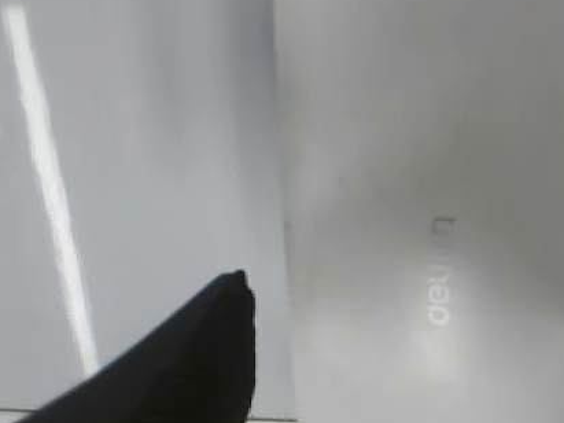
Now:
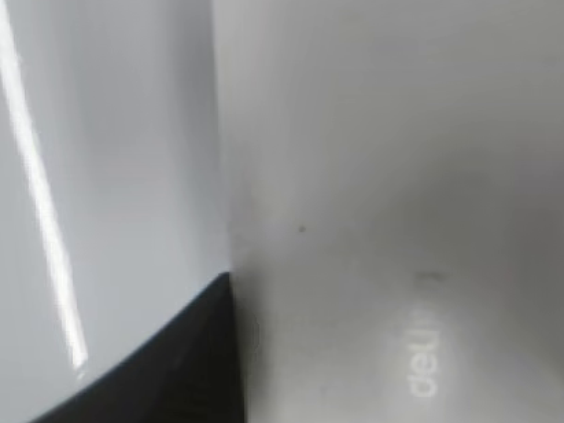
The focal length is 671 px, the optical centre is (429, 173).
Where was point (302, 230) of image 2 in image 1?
[342, 183]
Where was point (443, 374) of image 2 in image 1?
[454, 303]
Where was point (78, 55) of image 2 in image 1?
[162, 56]
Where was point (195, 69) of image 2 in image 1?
[254, 66]
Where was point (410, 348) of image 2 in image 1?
[428, 281]
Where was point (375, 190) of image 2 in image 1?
[400, 150]
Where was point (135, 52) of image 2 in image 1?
[206, 53]
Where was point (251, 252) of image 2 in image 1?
[302, 202]
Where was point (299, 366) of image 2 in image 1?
[338, 296]
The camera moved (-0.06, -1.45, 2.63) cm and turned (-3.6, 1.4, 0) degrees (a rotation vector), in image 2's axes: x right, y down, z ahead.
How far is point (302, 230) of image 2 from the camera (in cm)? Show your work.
Same point in image 1: (342, 183)
Lens distortion: small
Corrected for the turn = (342, 183) rotated by (3.6, -1.4, 0) degrees = (325, 141)
Disparity in y = 141 − 230 = -89 px
Pixels from centre = 141 − 173 = -32 px
Depth = (focal length × move down − pixels from centre × move ahead) ÷ disparity = (671 × (-1.45) − (-32) × 2.63) ÷ (-89) = (-972.95 − (-84.16)) ÷ (-89) = -888.79 ÷ (-89) = 10.0 cm
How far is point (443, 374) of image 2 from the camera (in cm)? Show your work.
Same point in image 1: (454, 303)
Lens distortion: small
Corrected for the turn = (454, 303) rotated by (3.6, -1.4, 0) degrees = (437, 260)
Disparity in y = 260 − 374 = -114 px
Pixels from centre = 260 − 173 = 87 px
Depth = (focal length × move down − pixels from centre × move ahead) ÷ disparity = (671 × (-1.45) − 87 × 2.63) ÷ (-114) = (-972.95 − 228.81) ÷ (-114) = -1201.76 ÷ (-114) = 10.5 cm
